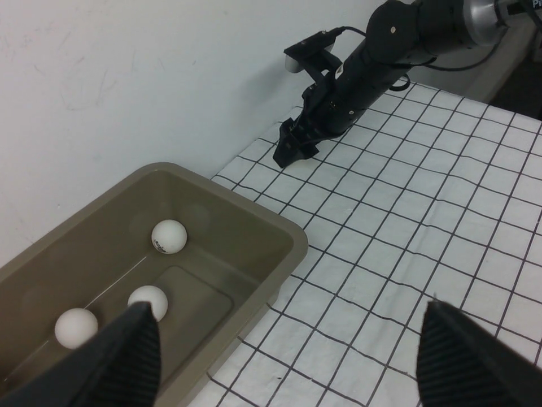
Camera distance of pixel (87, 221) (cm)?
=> 53.0 cm
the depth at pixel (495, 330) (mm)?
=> 516 mm
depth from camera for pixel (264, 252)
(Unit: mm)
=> 540 mm
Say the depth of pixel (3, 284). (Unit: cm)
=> 47.5 cm
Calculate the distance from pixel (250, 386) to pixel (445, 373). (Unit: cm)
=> 41.4 cm
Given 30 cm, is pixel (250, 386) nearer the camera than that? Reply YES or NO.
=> NO
